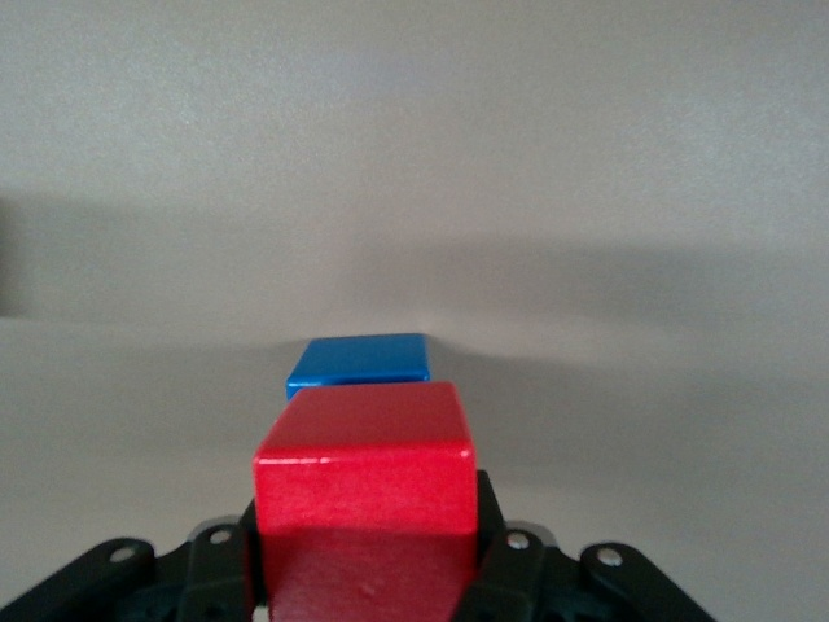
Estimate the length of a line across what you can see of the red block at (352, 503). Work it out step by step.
Real size ≈ 5.2 cm
Opposite edges: (256, 507), (475, 500)
Size in pixels = √((475 − 256)² + (507 − 500)²) = 219 px
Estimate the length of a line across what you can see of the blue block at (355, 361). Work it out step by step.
Real size ≈ 5.0 cm
Opposite edges: (295, 370), (427, 351)
Size in pixels = √((427 − 295)² + (370 − 351)²) = 133 px
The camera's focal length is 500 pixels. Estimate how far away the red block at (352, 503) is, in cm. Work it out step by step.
Distance from the camera = focal length × real size ÷ size in pixels = 500 × 5.2 ÷ 219 = 11.9 cm
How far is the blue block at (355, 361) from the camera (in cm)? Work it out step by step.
Distance from the camera = focal length × real size ÷ size in pixels = 500 × 5.0 ÷ 133 = 18.8 cm
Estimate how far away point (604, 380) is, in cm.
22.4
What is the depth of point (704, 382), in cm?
22.4
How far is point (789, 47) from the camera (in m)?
0.192
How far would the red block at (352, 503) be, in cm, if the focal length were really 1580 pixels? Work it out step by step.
Distance from the camera = focal length × real size ÷ size in pixels = 1580 × 5.2 ÷ 219 = 37.5 cm
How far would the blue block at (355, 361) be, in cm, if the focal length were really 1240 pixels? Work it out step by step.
Distance from the camera = focal length × real size ÷ size in pixels = 1240 × 5.0 ÷ 133 = 46.6 cm
